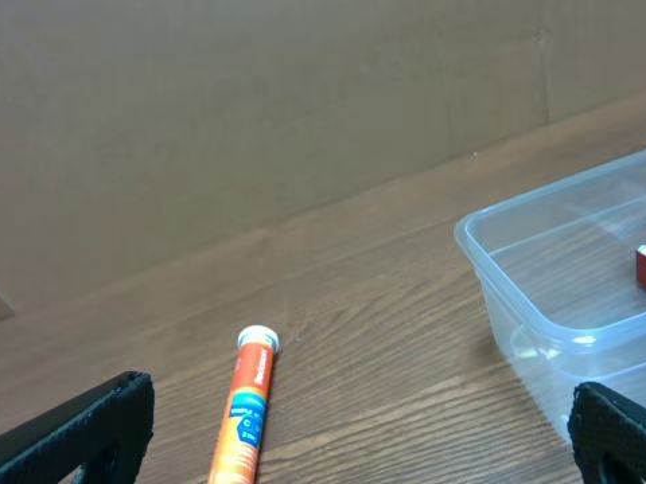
For alignment with the container seen at 569,287, the direction of travel is right.
